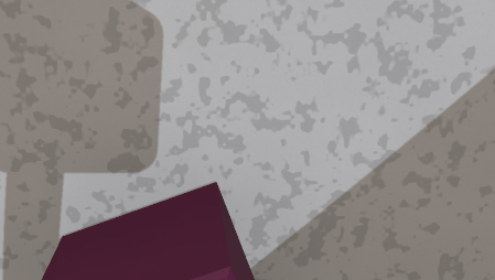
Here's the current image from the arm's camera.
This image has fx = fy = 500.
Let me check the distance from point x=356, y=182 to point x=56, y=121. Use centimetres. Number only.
8.6
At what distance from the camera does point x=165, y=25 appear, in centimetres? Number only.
13.0
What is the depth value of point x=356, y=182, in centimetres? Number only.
14.9
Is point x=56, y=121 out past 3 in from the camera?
Yes.
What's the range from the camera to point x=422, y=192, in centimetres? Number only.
15.3
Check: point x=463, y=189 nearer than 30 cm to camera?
Yes.
